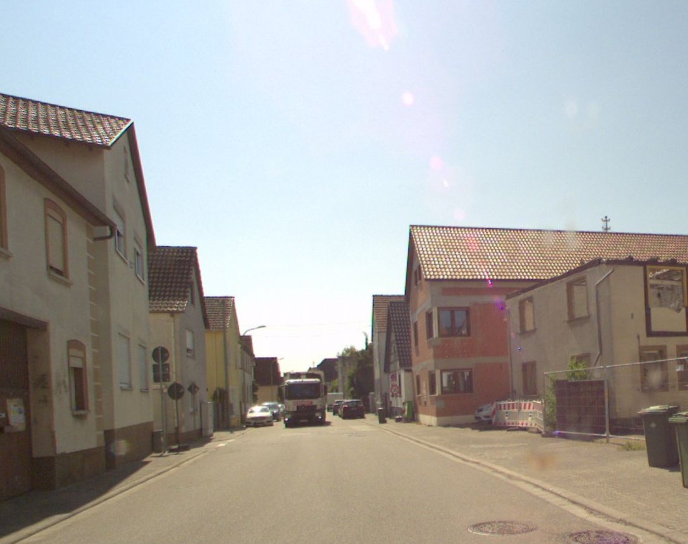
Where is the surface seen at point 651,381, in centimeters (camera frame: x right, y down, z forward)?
(1158, 388, 2073)

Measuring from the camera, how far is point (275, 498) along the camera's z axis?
30.5 feet

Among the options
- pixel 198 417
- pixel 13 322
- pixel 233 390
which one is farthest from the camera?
pixel 233 390

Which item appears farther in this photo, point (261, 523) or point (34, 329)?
point (34, 329)

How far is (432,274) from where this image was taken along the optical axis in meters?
29.6

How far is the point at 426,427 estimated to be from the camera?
28.8 m

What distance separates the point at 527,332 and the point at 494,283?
670cm

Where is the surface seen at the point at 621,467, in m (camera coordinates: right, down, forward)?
(4.75, 3.28, 9.36)

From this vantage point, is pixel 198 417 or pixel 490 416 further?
pixel 198 417

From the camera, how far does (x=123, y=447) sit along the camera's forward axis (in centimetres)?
1855

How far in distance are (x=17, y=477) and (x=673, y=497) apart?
1159 cm

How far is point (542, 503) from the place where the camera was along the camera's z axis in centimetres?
733

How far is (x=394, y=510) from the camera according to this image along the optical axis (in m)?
7.48

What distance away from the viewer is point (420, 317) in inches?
1312

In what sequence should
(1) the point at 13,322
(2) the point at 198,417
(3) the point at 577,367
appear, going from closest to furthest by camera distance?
1. (1) the point at 13,322
2. (3) the point at 577,367
3. (2) the point at 198,417

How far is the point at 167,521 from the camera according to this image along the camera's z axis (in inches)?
321

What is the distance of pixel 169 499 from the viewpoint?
34.9 ft

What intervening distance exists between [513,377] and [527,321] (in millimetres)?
2459

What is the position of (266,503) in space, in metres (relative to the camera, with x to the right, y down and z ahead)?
(-1.05, 3.26, 8.96)

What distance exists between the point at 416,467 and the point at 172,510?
16.6 feet

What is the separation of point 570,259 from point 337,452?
19.6m

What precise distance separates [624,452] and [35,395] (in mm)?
11769

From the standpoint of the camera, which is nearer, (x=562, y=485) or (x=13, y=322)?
(x=562, y=485)
